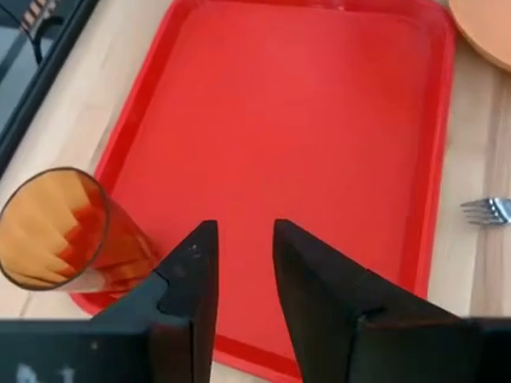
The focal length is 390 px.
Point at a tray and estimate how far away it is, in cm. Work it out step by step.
Location: (283, 119)
Endpoints: (102, 159), (438, 197)
Span in pixels = sqrt((438 - 102)**2 + (197 - 159)**2) = 338 px
Physical span ~ 35.5 cm
Distance from the camera = focal length * physical span / span in pixels = 390 * 35.5 / 338 = 41.0 cm
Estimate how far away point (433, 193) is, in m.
0.363
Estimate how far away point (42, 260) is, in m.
0.304
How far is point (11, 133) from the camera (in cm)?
51.0
